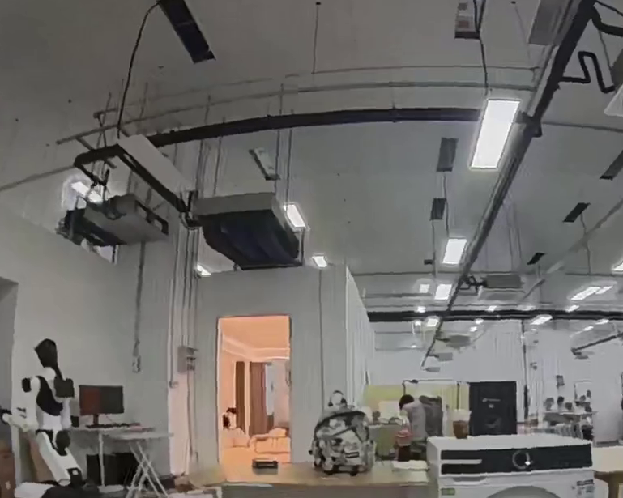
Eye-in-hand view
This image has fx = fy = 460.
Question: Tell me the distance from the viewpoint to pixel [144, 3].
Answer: Close to 190.2 in.

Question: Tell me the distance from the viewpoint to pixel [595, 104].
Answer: Close to 236.4 in.

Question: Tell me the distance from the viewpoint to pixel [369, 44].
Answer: Close to 219.9 in.

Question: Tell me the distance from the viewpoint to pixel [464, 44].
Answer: Close to 211.6 in.

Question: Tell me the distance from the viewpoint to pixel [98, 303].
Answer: Close to 238.2 in.

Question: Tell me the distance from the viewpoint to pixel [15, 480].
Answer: Close to 153.1 in.

